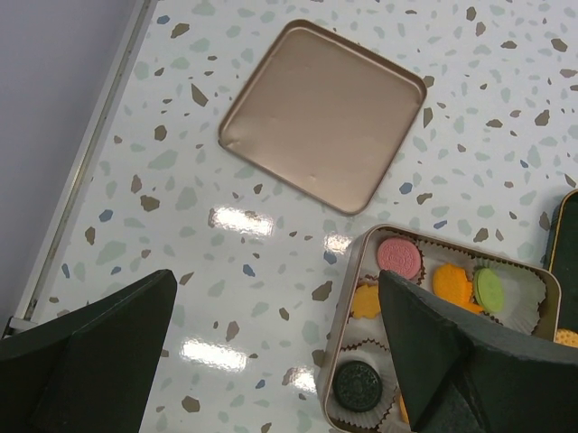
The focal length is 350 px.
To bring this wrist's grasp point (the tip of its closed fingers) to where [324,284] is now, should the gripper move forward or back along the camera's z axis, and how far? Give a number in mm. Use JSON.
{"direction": "forward", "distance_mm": 219}

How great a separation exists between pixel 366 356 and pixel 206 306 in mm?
169

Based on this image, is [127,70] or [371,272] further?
[127,70]

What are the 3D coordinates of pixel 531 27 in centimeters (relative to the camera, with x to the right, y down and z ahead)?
(29.2, -23.7, 42.9)

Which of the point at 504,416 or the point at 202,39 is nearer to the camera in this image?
the point at 504,416

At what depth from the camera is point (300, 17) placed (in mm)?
427

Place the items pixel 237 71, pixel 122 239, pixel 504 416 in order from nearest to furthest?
1. pixel 504 416
2. pixel 122 239
3. pixel 237 71

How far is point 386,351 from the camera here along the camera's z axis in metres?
0.348

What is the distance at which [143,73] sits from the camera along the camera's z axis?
409mm

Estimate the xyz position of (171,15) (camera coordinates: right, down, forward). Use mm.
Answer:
(-150, -248, 424)

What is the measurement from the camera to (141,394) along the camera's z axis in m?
0.114

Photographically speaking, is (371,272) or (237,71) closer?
(371,272)

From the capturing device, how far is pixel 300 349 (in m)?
0.355

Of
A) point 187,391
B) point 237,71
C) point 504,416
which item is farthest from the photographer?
point 237,71

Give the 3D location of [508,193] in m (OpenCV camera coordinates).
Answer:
(0.238, -0.029, 0.389)

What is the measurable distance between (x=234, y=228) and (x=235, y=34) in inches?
9.31

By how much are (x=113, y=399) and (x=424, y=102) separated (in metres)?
0.416

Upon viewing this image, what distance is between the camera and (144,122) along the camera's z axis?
39.8 cm

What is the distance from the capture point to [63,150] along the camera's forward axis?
0.407 metres

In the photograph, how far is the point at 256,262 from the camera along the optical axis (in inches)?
14.59

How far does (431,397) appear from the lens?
0.095 m

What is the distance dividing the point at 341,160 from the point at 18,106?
32.8 centimetres

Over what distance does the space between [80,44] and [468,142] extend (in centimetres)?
45.3

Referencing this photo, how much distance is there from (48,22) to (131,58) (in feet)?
0.286

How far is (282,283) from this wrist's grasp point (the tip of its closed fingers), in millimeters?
223

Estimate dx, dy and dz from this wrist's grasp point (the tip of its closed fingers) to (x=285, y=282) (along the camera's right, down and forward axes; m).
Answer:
(-0.001, 0.042, 0.219)

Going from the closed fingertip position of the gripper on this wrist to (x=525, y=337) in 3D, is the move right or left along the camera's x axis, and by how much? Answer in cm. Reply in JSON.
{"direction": "right", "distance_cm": 6.1}
